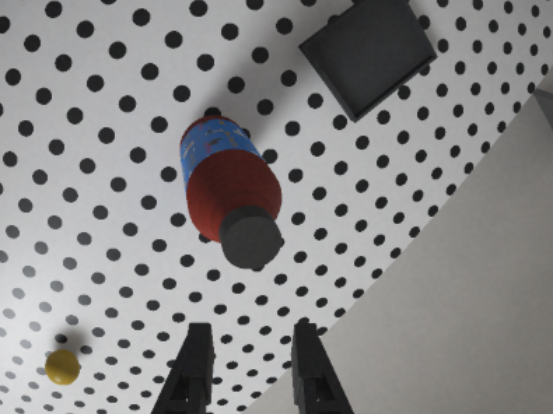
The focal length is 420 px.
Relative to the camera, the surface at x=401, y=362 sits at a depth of 2010 mm.
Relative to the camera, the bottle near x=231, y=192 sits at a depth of 217 mm.
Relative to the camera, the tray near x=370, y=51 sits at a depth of 336 mm.
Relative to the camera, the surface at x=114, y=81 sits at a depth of 297 mm.
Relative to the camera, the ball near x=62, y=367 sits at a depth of 358 mm.
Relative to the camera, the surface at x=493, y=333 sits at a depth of 2155 mm.
